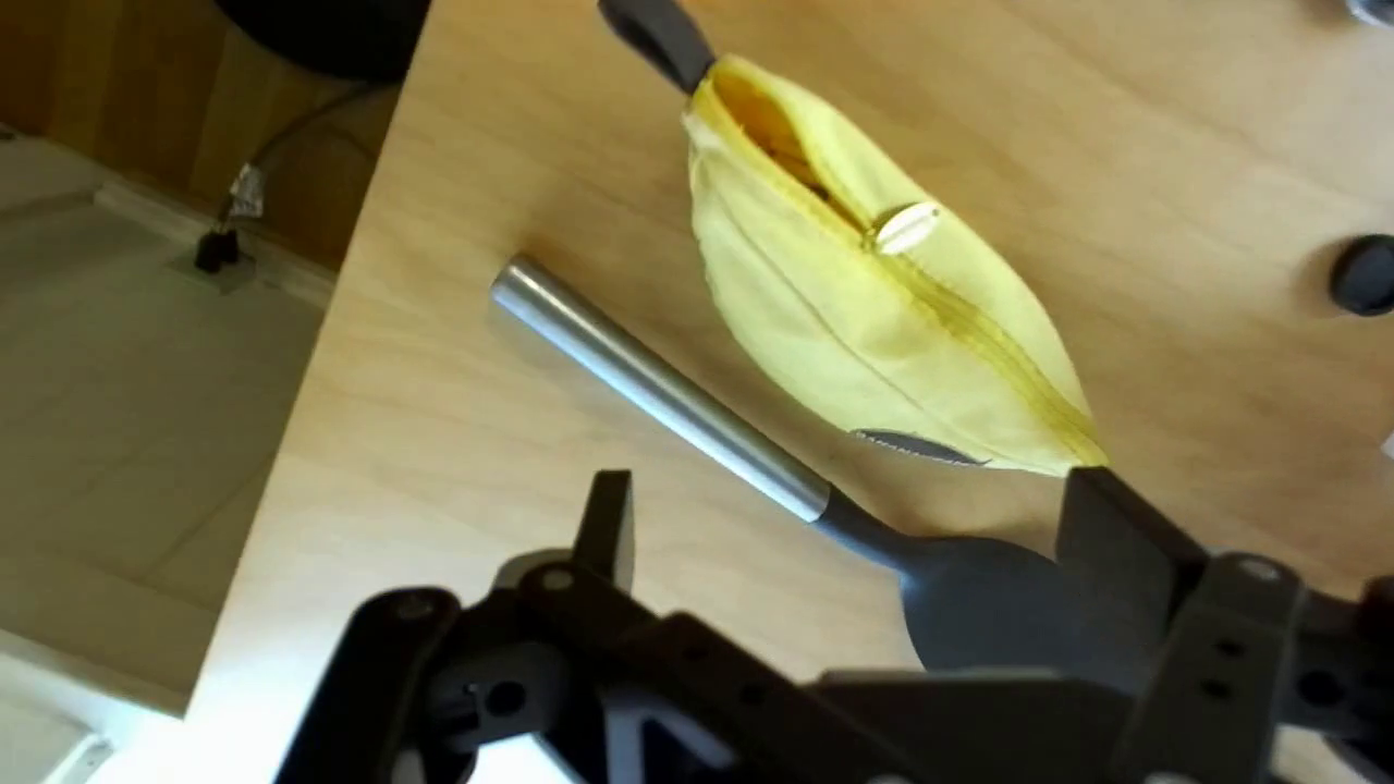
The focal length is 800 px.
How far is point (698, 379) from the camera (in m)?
0.328
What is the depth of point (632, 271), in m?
0.309
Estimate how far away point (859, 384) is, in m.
0.280
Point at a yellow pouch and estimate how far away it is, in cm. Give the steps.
Position in the image: (883, 314)
Edges: (770, 376), (930, 196)
Span in pixels = sqrt((930 - 770)^2 + (376 - 196)^2) = 241 px
True span: about 8.2 cm
Distance = focal length * true span / span in pixels = 800 * 8.2 / 241 = 27.2 cm
